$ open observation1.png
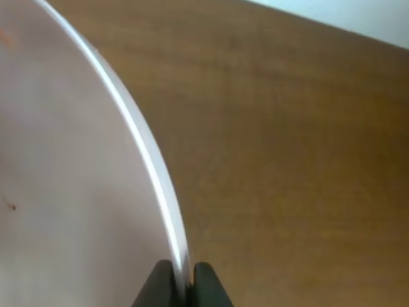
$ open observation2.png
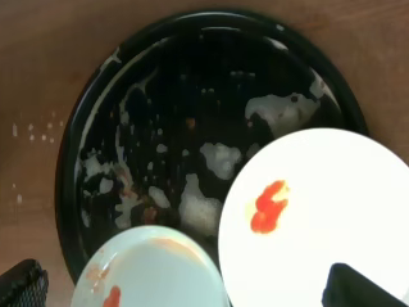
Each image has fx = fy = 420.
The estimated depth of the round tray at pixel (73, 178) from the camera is 0.516 meters.
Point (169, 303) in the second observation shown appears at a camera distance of 0.426 meters.
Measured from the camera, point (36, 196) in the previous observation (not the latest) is 0.128 meters away.
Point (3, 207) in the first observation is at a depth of 0.134 meters.
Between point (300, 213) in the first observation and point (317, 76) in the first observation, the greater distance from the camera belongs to point (317, 76) in the first observation.
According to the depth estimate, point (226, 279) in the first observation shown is 0.357 meters from the camera.
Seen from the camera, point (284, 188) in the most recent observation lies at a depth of 0.379 meters.
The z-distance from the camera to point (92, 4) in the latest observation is 0.543 meters.
